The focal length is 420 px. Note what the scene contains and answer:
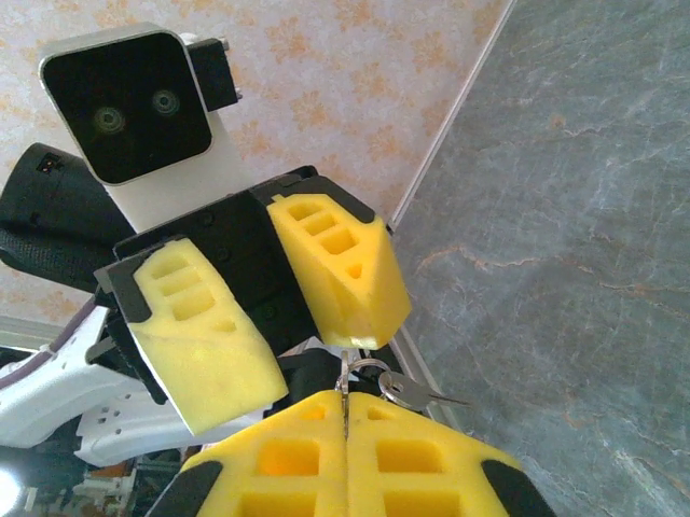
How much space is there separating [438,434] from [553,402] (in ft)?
0.941

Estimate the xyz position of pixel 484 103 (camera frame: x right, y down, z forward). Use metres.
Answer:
(0.159, -0.178, 0.494)

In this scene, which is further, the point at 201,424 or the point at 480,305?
the point at 480,305

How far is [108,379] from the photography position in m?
0.297

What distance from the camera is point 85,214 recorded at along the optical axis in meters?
0.200

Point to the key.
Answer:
[344, 390]

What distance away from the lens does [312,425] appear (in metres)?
0.075

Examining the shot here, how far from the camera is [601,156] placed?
1.092 feet

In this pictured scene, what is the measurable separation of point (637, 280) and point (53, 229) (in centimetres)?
34.5

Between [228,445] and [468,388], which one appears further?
[468,388]

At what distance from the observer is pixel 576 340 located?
309 mm

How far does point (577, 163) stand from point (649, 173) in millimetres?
64

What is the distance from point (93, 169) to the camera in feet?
0.446

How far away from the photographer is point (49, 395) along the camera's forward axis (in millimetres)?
318

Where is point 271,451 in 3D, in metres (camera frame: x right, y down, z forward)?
(-0.013, 0.033, 0.071)

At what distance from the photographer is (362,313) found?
106mm

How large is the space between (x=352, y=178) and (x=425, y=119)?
142 mm
